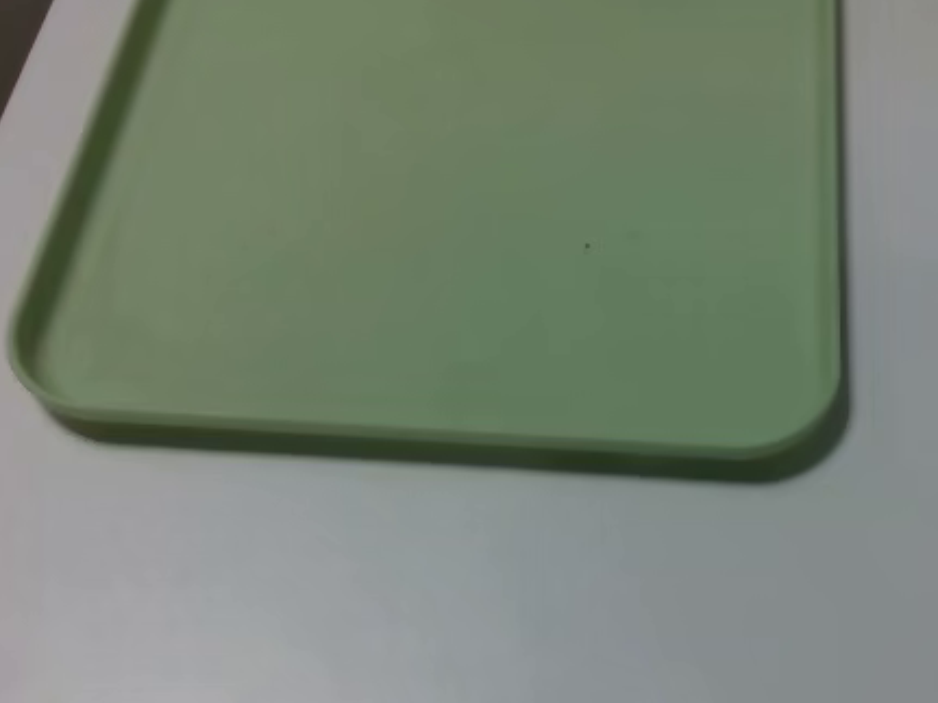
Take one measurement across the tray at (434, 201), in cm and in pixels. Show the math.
Actual span ~ 25.6 cm
Edge pixels: (57, 210), (838, 210)
Span in the image = 838 - 57 = 781 px
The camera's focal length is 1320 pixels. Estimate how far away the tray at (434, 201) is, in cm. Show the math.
Depth = focal length * actual span / span in the image = 1320 * 25.6 / 781 = 43.3 cm
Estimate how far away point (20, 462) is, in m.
0.398
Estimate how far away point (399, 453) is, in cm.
39.6
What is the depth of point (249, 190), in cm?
44.5
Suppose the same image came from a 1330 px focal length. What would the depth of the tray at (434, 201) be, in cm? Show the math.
Depth = focal length * actual span / span in the image = 1330 * 25.6 / 781 = 43.6 cm
